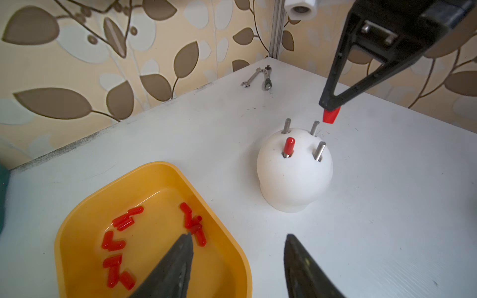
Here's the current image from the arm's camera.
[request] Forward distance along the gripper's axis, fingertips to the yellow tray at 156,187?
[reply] approx. 18cm
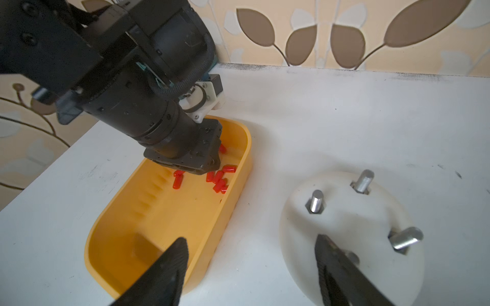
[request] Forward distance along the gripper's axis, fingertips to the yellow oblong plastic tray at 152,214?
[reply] approx. 16cm
